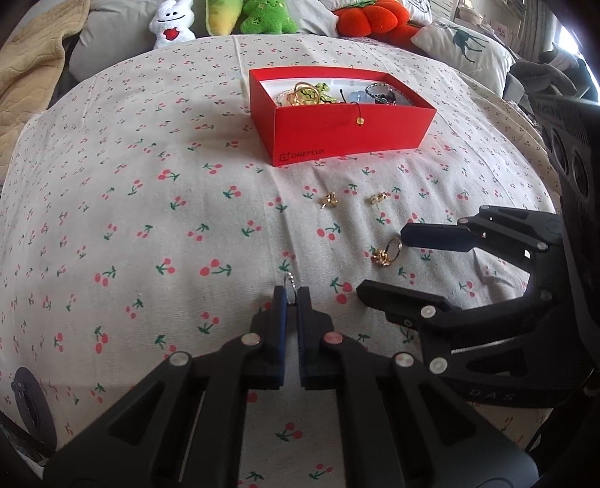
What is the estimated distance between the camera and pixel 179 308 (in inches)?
4.48

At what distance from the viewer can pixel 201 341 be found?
10.5 centimetres

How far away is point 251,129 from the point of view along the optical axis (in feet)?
0.69

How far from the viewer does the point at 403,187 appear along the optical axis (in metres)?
0.18

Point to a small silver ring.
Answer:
[290, 280]

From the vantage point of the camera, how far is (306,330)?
83 millimetres

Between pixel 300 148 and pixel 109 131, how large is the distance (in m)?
0.25

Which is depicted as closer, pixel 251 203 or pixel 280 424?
pixel 280 424

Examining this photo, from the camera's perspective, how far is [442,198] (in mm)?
179

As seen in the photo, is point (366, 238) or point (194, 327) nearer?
point (194, 327)

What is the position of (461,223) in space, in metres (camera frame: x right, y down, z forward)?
(0.113, -0.008, 0.122)

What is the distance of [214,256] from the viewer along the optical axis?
134 mm

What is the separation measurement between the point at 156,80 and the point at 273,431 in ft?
1.47

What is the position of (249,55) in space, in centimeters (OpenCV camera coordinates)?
(-7.1, -31.4, 30.7)

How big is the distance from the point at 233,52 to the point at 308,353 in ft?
1.47

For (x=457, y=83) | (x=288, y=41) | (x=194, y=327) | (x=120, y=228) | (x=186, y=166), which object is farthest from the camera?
(x=457, y=83)

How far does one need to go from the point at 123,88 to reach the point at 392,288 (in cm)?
46.3

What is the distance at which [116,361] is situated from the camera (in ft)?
0.29
